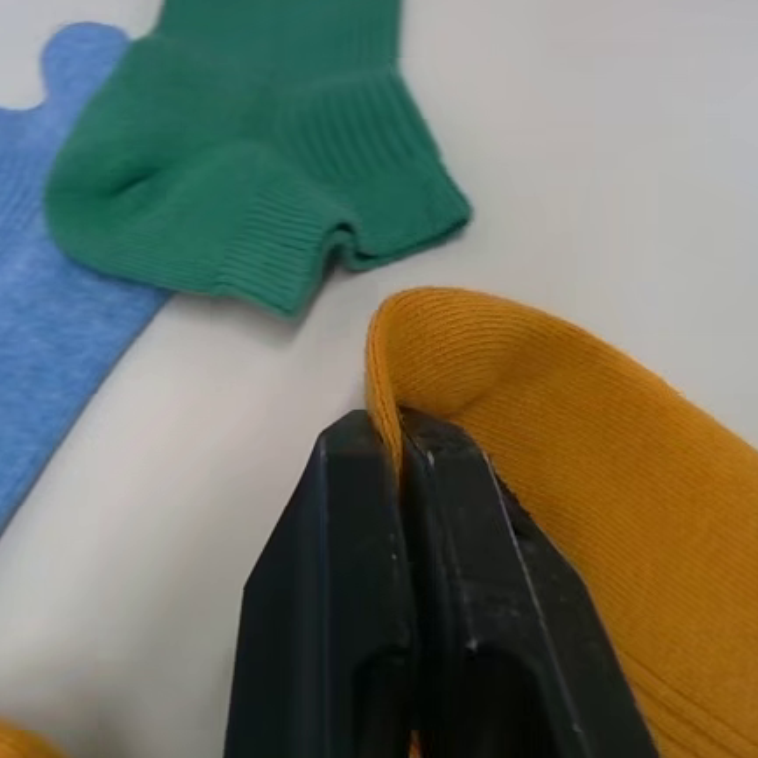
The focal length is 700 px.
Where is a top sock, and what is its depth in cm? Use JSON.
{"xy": [254, 142], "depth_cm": 16.1}
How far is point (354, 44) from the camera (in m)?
0.205
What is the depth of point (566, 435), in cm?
10.7
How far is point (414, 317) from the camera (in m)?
0.099
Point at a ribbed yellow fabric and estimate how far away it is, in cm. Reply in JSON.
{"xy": [732, 580], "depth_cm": 9.4}
